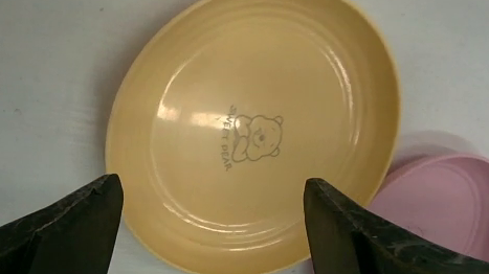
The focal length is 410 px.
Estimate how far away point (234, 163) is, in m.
0.280
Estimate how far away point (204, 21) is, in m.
0.229
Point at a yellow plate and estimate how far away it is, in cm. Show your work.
Pixel: (265, 90)
Endpoints: (135, 235), (367, 21)
Apparent span = √((367 − 135)² + (235 − 21)²) = 316 px
True span ≈ 19.3 cm
Depth = focal length × true span ÷ apparent span = 410 × 19.3 ÷ 316 = 25.0 cm
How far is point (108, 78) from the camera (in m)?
0.235
